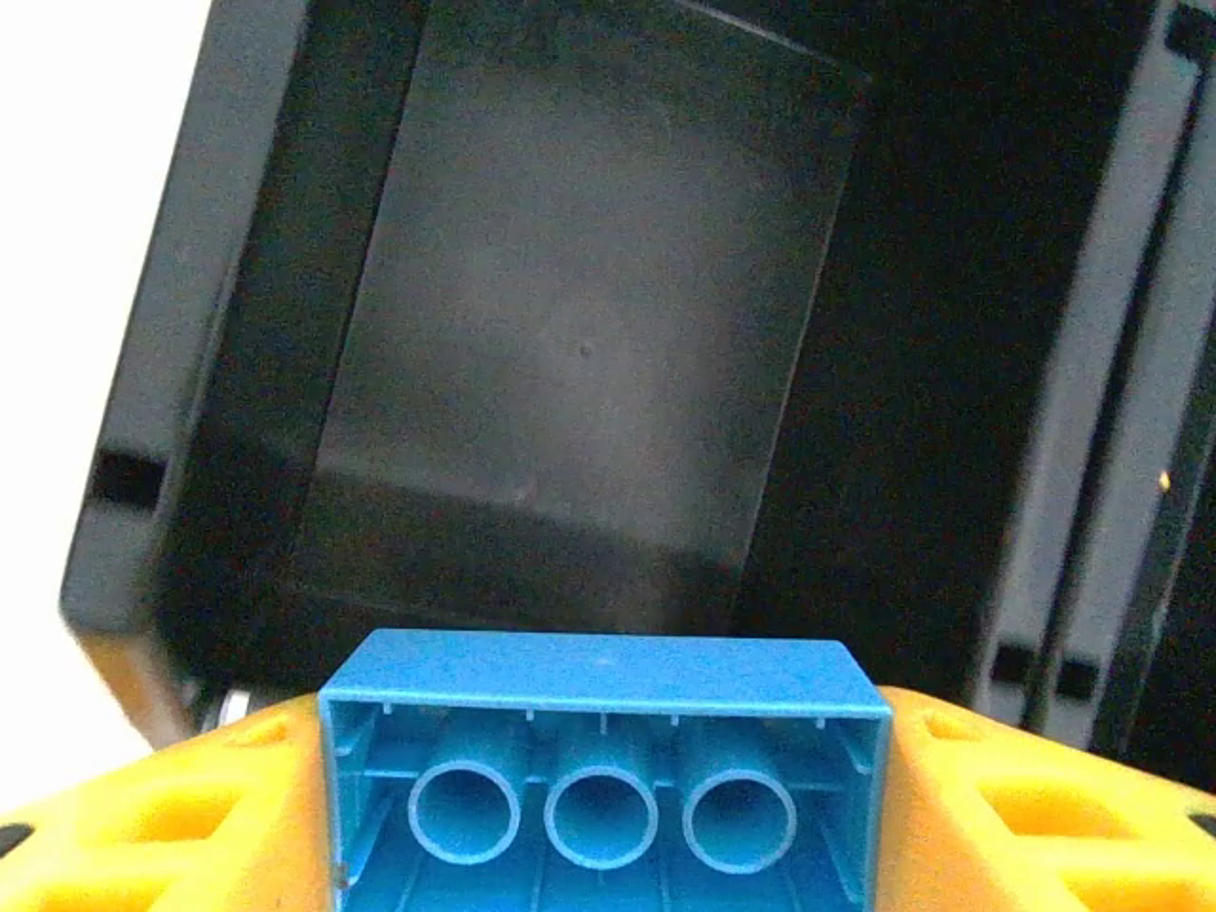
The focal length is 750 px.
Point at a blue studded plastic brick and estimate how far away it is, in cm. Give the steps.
Location: (513, 770)
Opposite edges: (327, 771), (882, 771)
Size in pixels = 882 - 327 = 555 px
Real size ≈ 5.3 cm
Depth = focal length * real size / size in pixels = 750 * 5.3 / 555 = 7.2 cm
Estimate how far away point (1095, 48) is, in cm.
10.8
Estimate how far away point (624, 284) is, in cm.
16.2
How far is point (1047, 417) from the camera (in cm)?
10.1
